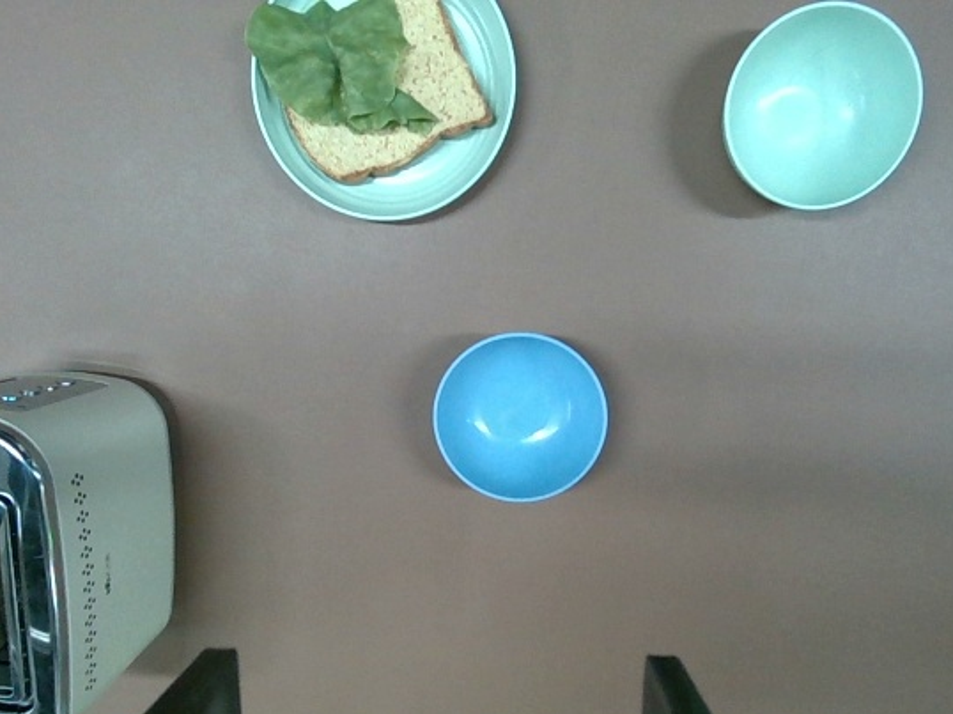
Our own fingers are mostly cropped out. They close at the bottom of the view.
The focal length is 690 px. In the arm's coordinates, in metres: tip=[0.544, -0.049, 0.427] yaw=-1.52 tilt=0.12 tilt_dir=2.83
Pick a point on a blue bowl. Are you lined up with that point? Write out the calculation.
Blue bowl: at (521, 419)
Where the gripper would land: (494, 407)
Error right in the picture ~ 0.023 m
Error up in the picture ~ -0.010 m
Picture right, in the arm's axes = (cos(yaw), sin(yaw)) = (cos(-1.52), sin(-1.52)) = (0.051, -0.999)
Picture up, in the arm's axes = (-sin(yaw), cos(yaw)) = (0.999, 0.051)
Move = error right * picture right + error up * picture up = 0.023 * (0.051, -0.999) + (-0.010) * (0.999, 0.051) = (-0.009, -0.023) m
Goal = tip + move = (0.544, -0.049) + (-0.009, -0.023) = (0.535, -0.072) m
Length of the move = sqrt((-0.009)**2 + (-0.023)**2) = 0.025 m
Lined up (within 0.02 m)? 0.025 >= 0.02, so no
